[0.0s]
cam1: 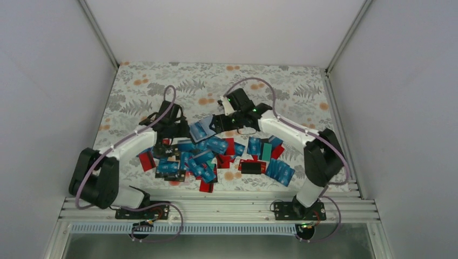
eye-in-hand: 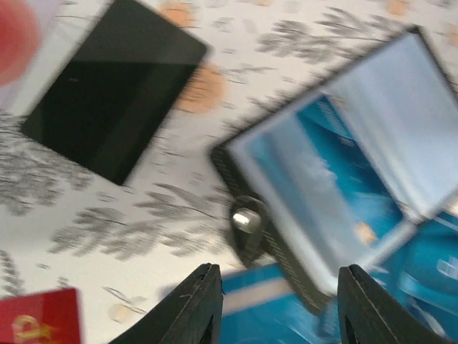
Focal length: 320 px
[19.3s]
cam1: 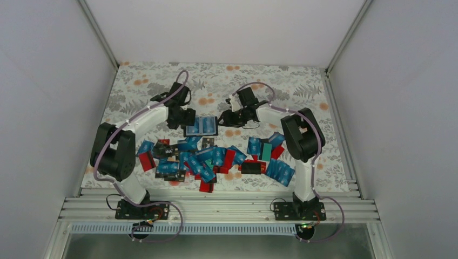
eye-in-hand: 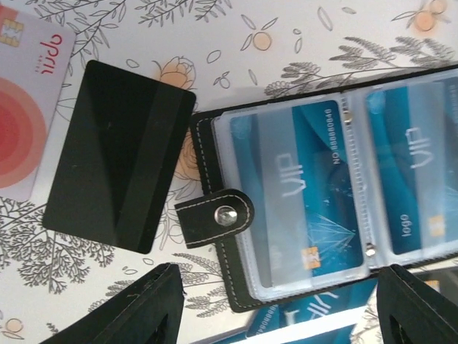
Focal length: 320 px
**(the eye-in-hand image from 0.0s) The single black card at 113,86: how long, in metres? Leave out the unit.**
0.084

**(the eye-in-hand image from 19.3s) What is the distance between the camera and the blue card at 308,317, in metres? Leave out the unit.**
0.173

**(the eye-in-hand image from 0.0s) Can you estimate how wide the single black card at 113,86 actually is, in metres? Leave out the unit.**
0.051

